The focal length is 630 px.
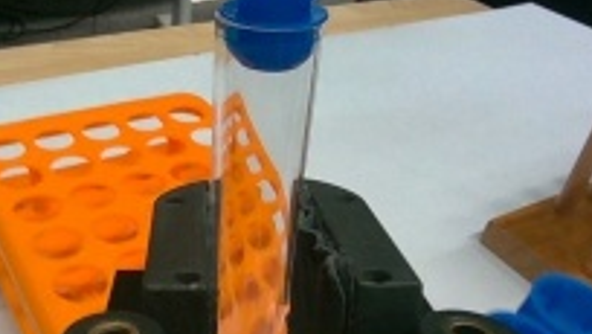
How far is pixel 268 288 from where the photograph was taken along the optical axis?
0.085 m

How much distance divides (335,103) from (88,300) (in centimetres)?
28.7

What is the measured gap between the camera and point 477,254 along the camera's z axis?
339 mm

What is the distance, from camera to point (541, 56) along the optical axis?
588mm

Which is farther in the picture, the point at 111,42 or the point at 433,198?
the point at 111,42

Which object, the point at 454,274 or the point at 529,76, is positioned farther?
the point at 529,76

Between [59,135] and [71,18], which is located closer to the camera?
[59,135]

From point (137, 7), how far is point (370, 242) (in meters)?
2.253

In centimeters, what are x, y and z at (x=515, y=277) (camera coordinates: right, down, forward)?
(10.7, 5.6, 33.0)

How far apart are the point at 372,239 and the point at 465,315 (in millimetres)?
15

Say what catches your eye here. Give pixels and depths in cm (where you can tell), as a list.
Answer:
- clear tube [262,201]
- orange rack [88,227]: 22.7 cm

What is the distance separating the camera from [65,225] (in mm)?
225

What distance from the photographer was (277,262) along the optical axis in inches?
3.31

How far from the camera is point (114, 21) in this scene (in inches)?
80.57

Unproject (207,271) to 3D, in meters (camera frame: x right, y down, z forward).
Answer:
(-0.011, 0.013, 0.079)

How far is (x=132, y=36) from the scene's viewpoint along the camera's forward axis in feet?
1.770

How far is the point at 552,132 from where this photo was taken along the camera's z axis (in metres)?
0.472

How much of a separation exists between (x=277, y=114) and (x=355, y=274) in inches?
0.84
